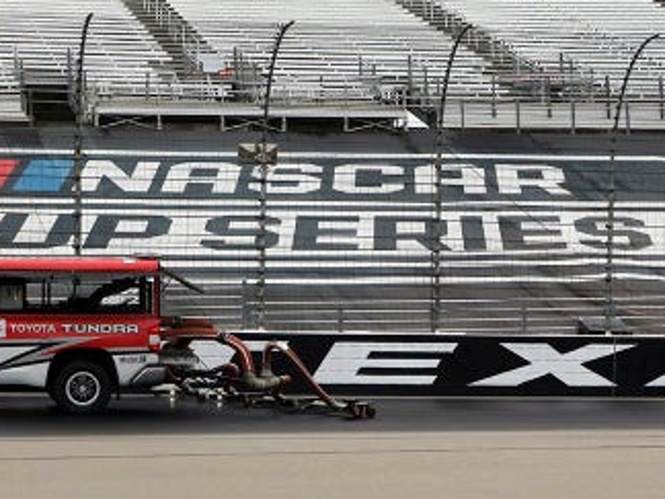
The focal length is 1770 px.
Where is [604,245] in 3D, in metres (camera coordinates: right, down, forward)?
(3.99, -0.06, 25.94)

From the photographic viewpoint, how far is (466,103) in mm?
36074

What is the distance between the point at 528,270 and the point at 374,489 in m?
12.9

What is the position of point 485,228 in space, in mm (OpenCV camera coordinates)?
(2358, -317, 27277)

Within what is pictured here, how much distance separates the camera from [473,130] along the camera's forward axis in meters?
34.6

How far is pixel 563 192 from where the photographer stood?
30.4 m

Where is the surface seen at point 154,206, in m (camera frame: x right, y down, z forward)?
(-2.78, -0.67, 27.67)

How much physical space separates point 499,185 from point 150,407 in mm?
12332

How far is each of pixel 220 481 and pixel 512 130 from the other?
21860 millimetres

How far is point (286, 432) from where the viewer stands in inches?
678

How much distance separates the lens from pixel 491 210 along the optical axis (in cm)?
2762

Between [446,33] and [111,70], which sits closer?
[111,70]

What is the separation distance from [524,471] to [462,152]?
18770 mm

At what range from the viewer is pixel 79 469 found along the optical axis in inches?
554

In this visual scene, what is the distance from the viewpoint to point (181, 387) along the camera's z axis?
19.2 m

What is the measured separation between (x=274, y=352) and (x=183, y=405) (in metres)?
1.41

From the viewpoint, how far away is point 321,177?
30.6m

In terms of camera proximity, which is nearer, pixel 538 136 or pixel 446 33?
pixel 538 136

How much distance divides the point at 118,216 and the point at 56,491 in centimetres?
1464

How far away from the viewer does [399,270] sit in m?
25.5

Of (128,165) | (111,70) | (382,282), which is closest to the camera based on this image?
(382,282)

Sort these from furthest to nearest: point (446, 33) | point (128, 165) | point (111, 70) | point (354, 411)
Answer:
point (446, 33), point (111, 70), point (128, 165), point (354, 411)

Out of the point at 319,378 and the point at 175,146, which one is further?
the point at 175,146
